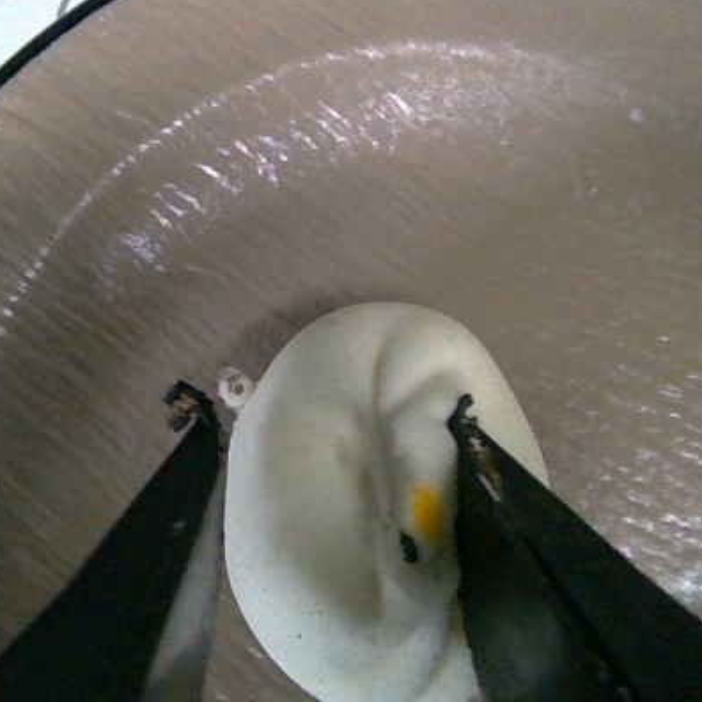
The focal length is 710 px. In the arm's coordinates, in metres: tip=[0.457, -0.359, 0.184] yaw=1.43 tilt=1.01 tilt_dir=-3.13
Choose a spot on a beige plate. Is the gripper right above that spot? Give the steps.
Beige plate: at (529, 116)
Where the gripper would land: (319, 436)
Error right in the picture ≈ 0.041 m
Error up in the picture ≈ 0.064 m
Picture right, in the arm's axes = (cos(yaw), sin(yaw)) = (cos(1.43), sin(1.43)) = (0.140, 0.990)
Picture up, in the arm's axes = (-sin(yaw), cos(yaw)) = (-0.990, 0.140)
Move = error right × picture right + error up × picture up = 0.041 × (0.140, 0.990) + 0.064 × (-0.990, 0.140) = (-0.058, 0.050) m
Target = tip + move = (0.457, -0.359) + (-0.058, 0.050) = (0.399, -0.309) m
Distance to move = √((-0.058)² + 0.050²) = 0.077 m
Lined up (within 0.02 m)? 0.077 ≥ 0.02, so no
